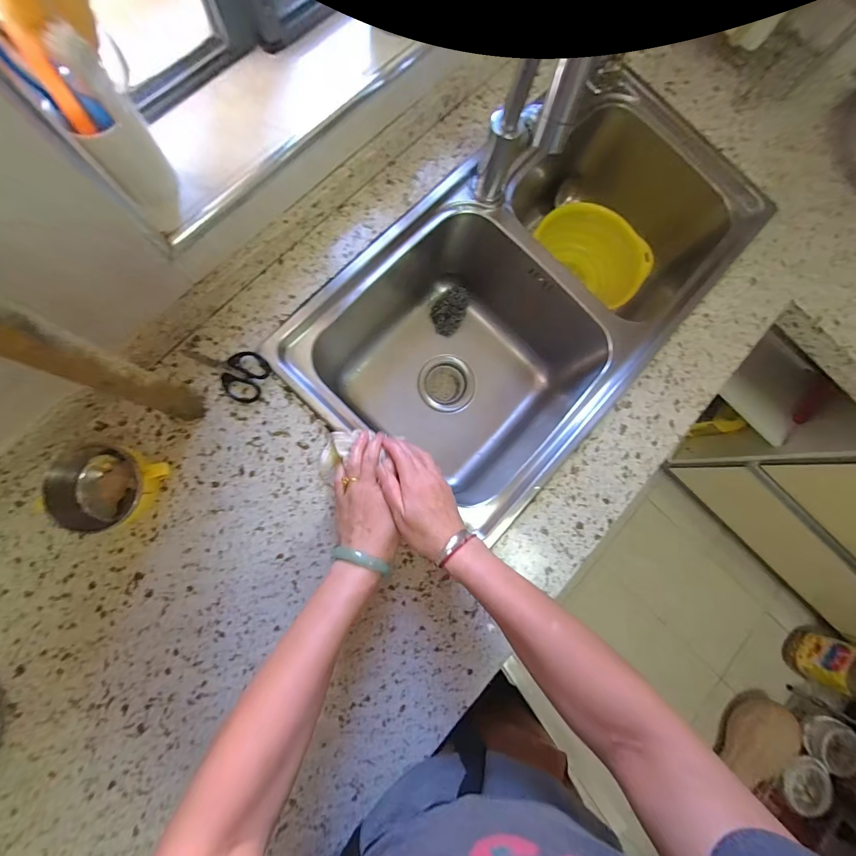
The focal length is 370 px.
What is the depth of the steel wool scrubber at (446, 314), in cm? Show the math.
Edges: (449, 286), (449, 337)
Real size: about 9.8 cm
Size in pixels = 337 - 286 = 51 px
Distance = focal length * real size / size in pixels = 370 * 9.8 / 51 = 71.1 cm
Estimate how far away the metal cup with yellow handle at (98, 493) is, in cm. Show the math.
Edges: (43, 478), (168, 478)
Real size: about 14.3 cm
Size in pixels = 168 - 43 = 125 px
Distance = focal length * real size / size in pixels = 370 * 14.3 / 125 = 42.3 cm
